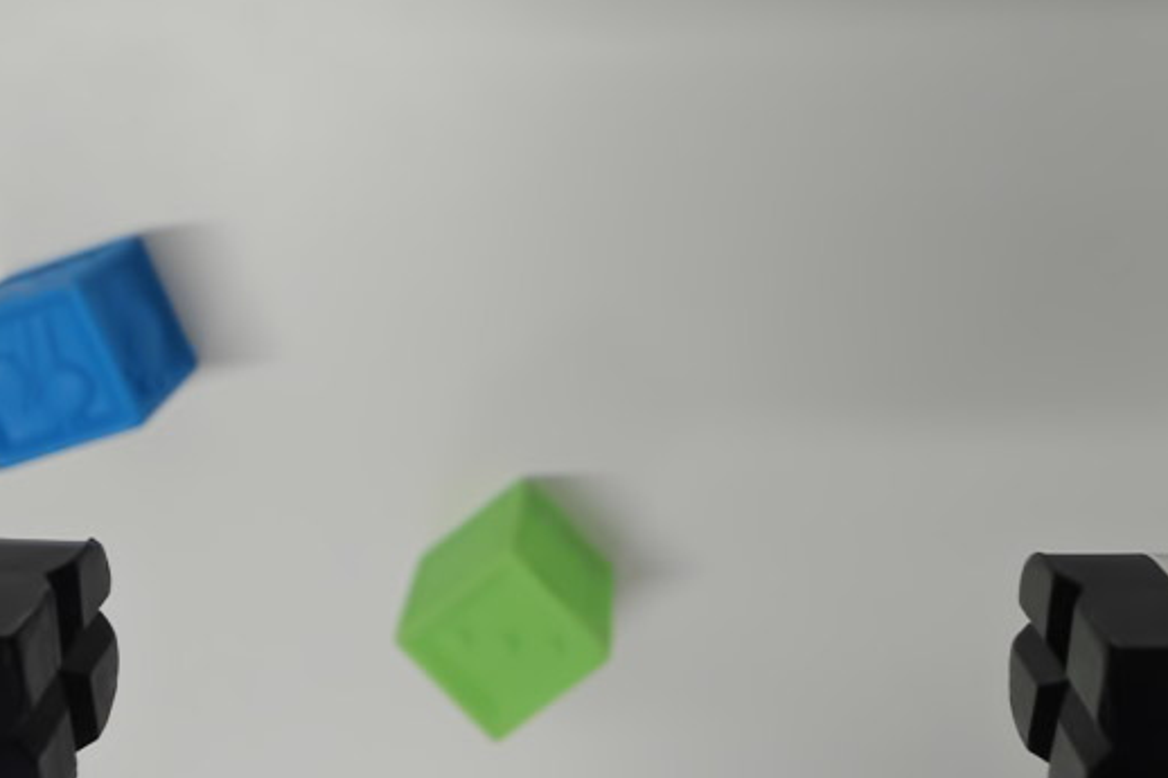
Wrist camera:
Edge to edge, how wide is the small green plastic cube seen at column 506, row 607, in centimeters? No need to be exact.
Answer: 8
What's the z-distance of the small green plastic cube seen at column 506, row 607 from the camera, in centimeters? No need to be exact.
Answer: 39
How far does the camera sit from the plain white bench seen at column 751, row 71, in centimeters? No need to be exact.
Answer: 39
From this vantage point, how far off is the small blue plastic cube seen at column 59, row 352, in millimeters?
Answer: 367
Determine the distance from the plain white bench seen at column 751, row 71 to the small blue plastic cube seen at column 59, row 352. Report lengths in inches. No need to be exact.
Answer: 10
